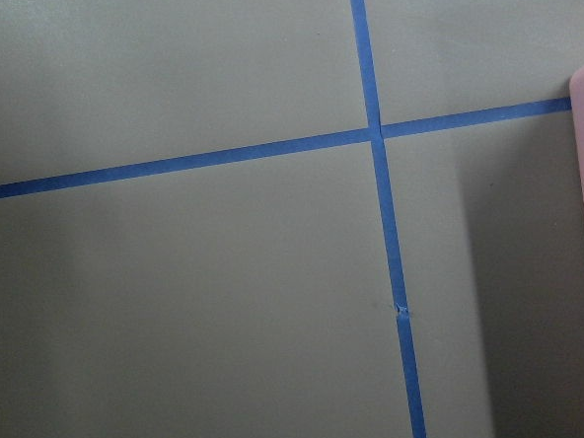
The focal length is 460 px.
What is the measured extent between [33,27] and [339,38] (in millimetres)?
236

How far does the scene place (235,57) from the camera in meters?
0.346

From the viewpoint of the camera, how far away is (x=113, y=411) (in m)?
0.365

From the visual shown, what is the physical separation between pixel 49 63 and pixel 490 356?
0.405 m

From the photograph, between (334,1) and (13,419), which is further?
(13,419)

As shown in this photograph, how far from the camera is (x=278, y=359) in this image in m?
0.355

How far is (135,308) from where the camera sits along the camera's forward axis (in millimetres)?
360

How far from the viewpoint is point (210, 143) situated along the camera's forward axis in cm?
35.0

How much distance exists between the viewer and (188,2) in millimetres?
346

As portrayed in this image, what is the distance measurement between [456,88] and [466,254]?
0.123 meters

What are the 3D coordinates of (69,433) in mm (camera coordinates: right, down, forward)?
(-178, 172, 368)

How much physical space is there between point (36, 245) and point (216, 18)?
22.5 centimetres

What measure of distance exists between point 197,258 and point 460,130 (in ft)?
0.722

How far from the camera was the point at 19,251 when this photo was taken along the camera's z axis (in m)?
0.363

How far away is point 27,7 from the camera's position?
1.160 ft

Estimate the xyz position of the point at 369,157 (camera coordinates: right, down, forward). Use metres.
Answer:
(0.058, -0.046, 0.343)

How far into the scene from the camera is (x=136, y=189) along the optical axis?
1.166 feet

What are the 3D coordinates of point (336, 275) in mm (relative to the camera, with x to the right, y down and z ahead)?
(34, 43, 349)

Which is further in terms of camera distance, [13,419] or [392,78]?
[13,419]

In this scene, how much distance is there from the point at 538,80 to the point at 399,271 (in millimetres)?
173
